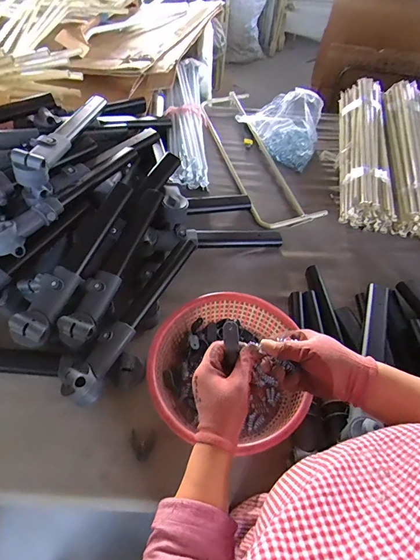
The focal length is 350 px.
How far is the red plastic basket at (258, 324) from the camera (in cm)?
68.6
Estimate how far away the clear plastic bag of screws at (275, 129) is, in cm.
115.2
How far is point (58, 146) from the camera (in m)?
0.83
